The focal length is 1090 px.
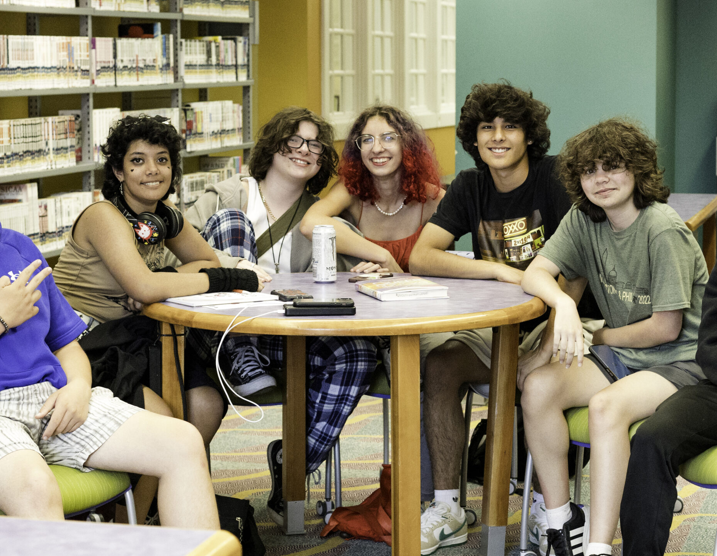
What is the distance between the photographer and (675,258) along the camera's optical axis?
253 cm

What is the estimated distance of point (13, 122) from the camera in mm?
4750

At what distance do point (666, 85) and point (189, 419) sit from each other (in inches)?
151

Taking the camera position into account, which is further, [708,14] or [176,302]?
[708,14]

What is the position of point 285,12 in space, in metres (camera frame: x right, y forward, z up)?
(-0.52, 7.81, 1.88)

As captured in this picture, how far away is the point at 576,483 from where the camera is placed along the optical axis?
2.91 meters

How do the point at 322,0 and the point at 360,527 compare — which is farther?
the point at 322,0

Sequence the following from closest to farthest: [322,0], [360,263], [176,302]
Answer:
[176,302], [360,263], [322,0]

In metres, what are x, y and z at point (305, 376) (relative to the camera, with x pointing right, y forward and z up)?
(-0.14, 2.96, -0.27)

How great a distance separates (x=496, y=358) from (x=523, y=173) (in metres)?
0.61

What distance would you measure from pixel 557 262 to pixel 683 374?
0.44 m

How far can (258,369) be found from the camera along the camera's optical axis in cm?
285

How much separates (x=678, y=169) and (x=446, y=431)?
378 centimetres

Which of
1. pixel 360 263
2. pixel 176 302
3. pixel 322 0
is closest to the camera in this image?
pixel 176 302

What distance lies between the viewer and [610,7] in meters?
5.20

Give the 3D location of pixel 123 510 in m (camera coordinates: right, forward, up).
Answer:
(-0.59, 2.73, -0.58)

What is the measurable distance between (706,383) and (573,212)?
571 mm

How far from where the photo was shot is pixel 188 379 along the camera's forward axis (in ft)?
9.06

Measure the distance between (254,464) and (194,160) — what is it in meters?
3.54

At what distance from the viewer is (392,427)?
241 cm

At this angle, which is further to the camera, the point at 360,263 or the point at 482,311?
the point at 360,263

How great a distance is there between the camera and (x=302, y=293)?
2712mm

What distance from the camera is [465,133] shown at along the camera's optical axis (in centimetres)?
307
